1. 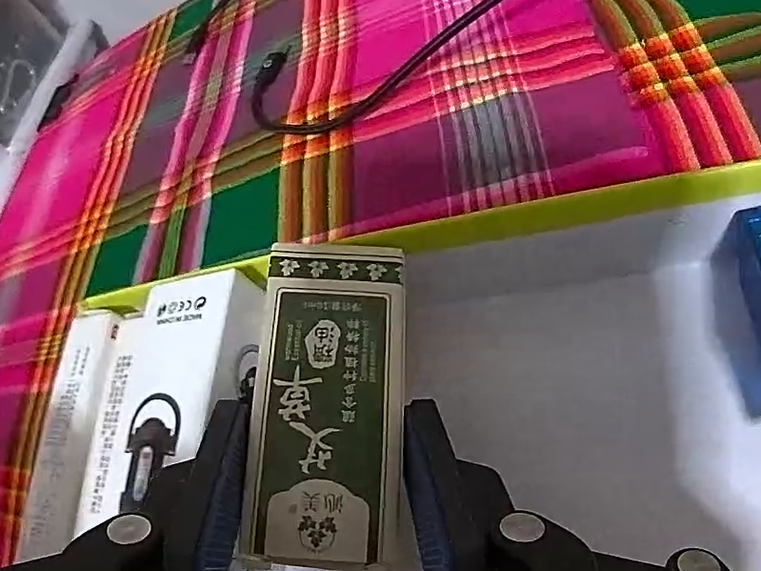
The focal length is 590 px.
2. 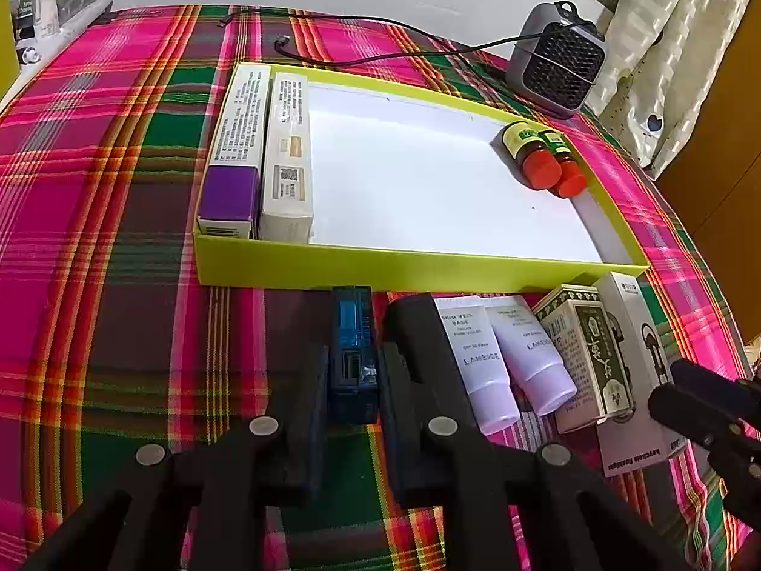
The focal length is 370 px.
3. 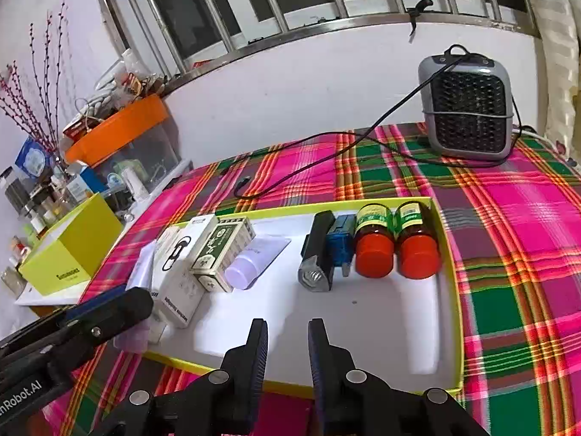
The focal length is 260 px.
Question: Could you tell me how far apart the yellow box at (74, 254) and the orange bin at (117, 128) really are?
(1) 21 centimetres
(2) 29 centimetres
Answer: 2

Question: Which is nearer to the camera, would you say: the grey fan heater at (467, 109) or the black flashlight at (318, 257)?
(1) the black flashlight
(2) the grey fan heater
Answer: 1

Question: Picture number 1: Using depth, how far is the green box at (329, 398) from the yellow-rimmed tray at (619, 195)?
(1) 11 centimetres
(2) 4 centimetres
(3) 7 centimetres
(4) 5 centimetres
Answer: 3

